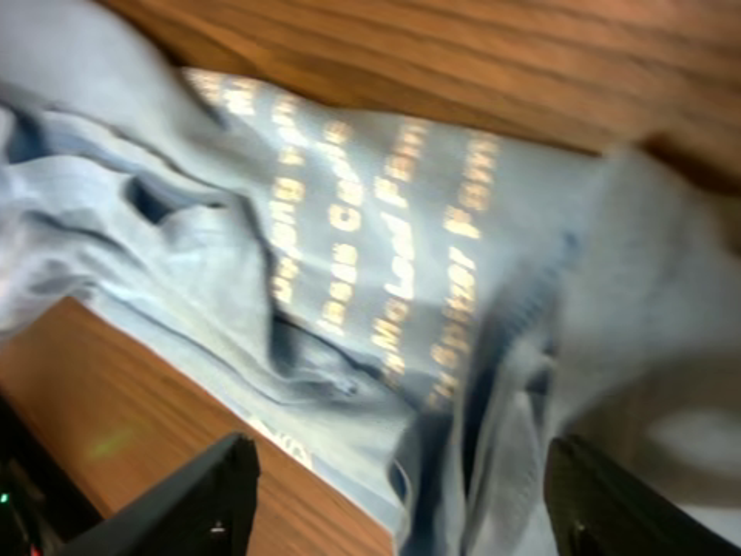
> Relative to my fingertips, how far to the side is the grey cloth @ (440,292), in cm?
Right by 1.1 cm
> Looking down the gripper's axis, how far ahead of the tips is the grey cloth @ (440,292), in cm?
5.7 cm
